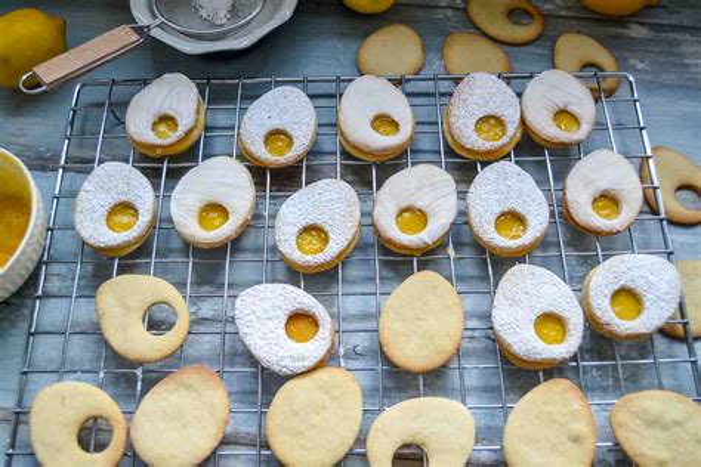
I'd like the distance from the camera to the cookie with oval hole at (536, 318). In cm, please. Answer: 69.1
Estimate how far from the lens the round cookie at (422, 322) is. In cm, please. Answer: 69.3
Is it pixel (181, 328) or pixel (290, 49) that's closer to the camera? Answer: pixel (181, 328)
Between the cookie with oval hole at (536, 318) and the round cookie at (422, 322), what's the distance in cm? Answer: 7.0
Using depth, how far is pixel (92, 390) from pixel (290, 49) in cm? Answer: 30.6
how far apart pixel (181, 328) and pixel (139, 121)
In cm, please. Answer: 15.5
